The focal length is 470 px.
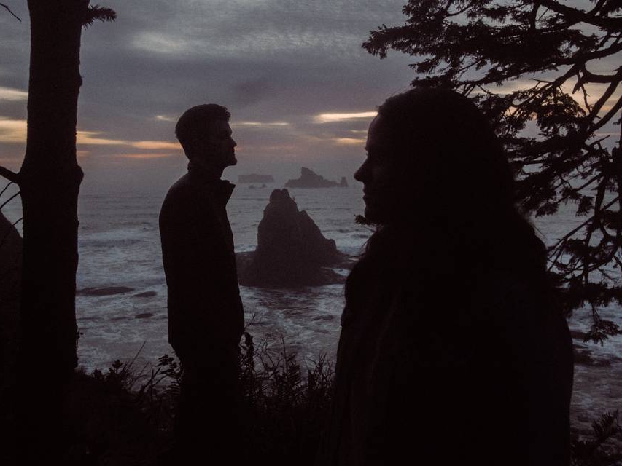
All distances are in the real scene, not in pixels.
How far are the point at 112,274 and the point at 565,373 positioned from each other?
3962cm

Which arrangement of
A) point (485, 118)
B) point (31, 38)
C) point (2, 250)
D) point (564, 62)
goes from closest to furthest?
1. point (485, 118)
2. point (31, 38)
3. point (564, 62)
4. point (2, 250)

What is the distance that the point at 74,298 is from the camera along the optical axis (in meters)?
2.94

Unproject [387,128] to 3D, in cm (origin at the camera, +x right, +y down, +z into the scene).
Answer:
(22, -30, 132)

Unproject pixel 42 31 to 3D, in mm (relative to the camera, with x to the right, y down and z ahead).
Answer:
(-1490, -1120, 2635)

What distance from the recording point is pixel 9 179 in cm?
264

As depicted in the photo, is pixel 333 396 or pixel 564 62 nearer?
pixel 333 396

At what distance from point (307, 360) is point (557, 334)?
708 inches

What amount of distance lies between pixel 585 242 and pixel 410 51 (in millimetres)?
3035

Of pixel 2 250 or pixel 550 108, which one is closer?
pixel 550 108

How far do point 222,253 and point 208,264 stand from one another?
114mm

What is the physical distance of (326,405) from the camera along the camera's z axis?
438 cm

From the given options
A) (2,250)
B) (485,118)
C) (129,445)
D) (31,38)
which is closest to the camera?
(485,118)

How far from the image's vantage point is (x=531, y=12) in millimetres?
5032

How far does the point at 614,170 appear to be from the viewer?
471 cm

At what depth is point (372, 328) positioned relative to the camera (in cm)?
135

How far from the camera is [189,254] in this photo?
307 centimetres

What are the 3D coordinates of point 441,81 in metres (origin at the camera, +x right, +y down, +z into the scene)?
(1.43, -1.65, 5.10)

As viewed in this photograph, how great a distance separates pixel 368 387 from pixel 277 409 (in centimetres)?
329

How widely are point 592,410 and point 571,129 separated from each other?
12906 millimetres

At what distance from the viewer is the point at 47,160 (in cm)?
265

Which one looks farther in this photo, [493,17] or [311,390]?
[493,17]

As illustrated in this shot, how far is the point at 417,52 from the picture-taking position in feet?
18.8
